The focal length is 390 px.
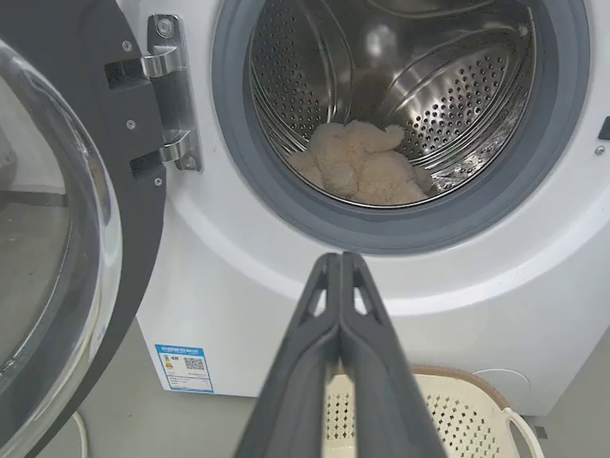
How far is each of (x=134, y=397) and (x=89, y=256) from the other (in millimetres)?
463

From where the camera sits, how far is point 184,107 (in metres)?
0.381

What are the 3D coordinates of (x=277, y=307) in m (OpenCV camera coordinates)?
(-0.035, 0.097, 0.489)

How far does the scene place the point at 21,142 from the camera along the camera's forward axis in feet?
0.776

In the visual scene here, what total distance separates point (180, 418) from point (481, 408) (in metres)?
0.450

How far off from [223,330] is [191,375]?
0.405 ft

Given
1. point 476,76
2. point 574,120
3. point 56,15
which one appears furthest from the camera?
point 476,76

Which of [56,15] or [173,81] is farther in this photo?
[173,81]

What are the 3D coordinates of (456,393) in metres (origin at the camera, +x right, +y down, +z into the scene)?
(0.203, 0.225, 0.502)

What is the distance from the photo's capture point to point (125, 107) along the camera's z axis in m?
0.318

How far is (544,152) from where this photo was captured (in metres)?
0.353

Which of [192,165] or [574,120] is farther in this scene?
[192,165]

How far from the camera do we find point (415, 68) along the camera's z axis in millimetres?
686

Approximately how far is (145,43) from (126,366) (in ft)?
1.802

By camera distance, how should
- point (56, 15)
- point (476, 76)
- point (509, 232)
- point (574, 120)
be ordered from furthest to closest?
point (476, 76)
point (509, 232)
point (574, 120)
point (56, 15)

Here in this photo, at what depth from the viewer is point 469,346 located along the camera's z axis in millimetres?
483

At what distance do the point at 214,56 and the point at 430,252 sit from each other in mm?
299

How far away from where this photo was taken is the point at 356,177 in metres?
0.607

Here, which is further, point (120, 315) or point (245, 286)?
point (245, 286)

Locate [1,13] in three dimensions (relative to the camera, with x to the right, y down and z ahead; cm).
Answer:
(-17.1, -12.1, 23.3)

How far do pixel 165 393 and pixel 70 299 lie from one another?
423mm

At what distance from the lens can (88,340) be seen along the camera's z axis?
26.3 centimetres

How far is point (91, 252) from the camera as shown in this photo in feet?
0.916
